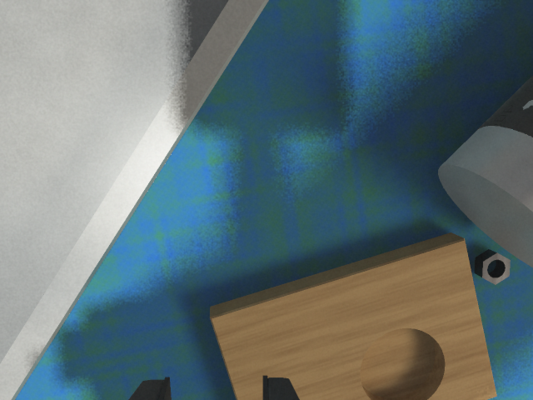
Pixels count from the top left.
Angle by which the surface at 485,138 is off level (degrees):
84
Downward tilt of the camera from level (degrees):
79
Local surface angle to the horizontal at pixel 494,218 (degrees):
90
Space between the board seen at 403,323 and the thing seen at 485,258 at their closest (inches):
0.2
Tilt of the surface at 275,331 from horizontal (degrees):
0
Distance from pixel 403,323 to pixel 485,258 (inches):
1.4
